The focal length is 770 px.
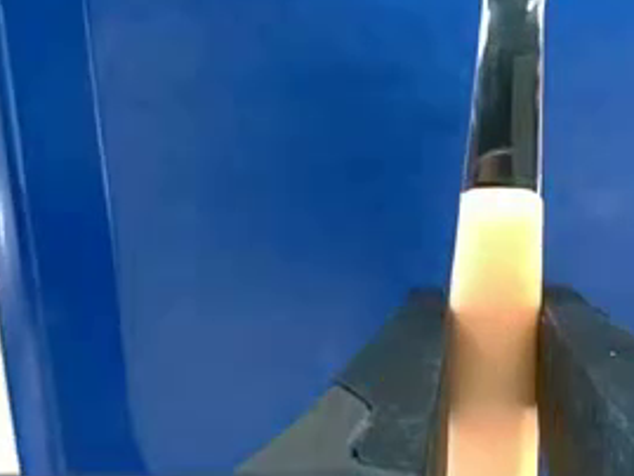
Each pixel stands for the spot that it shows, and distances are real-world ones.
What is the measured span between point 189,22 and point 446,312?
0.390 feet

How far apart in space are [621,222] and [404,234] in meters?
0.059

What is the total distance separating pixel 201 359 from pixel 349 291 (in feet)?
0.135

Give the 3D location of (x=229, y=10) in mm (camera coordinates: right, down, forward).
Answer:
(-20, -55, 185)

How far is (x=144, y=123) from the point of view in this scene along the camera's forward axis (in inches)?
7.50

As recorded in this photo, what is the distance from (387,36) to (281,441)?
13.9 centimetres

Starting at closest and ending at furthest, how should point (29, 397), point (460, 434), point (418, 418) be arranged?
point (418, 418)
point (460, 434)
point (29, 397)

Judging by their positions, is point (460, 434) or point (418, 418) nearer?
point (418, 418)

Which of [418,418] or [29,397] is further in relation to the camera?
[29,397]

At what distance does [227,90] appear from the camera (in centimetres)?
18.9

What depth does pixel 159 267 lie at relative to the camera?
197mm

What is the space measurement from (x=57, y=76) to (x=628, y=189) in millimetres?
144

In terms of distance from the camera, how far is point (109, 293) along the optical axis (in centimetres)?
19.8

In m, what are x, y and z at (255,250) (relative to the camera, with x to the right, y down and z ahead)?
(-0.015, 0.003, 0.197)

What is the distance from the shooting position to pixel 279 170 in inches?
7.60

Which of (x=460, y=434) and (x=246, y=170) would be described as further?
(x=246, y=170)

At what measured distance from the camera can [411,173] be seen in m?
0.193

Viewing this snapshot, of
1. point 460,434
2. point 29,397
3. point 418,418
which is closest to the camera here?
point 418,418

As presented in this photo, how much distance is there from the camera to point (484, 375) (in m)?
0.096

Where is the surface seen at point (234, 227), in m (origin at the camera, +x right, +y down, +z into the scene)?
(-0.020, -0.003, 0.196)

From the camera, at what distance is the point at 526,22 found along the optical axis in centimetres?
8.5

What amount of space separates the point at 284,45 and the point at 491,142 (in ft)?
0.354

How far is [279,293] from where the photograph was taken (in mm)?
199
